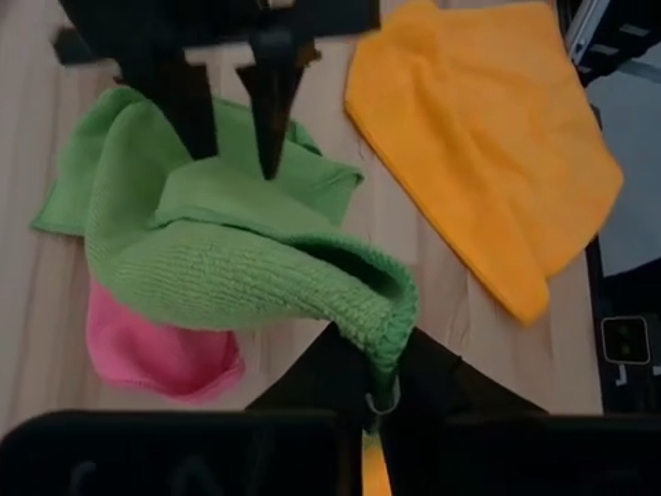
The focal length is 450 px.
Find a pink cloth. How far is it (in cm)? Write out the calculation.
Location: (168, 360)
Opposite edges: (87, 325), (236, 383)
Apparent size = sqrt((236 - 87)^2 + (383 - 325)^2) = 160 px
Actual size: about 10.5 cm
Distance = focal length * actual size / apparent size = 450 * 10.5 / 160 = 29.5 cm
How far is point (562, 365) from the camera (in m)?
0.429
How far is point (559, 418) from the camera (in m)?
0.037
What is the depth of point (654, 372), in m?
0.414
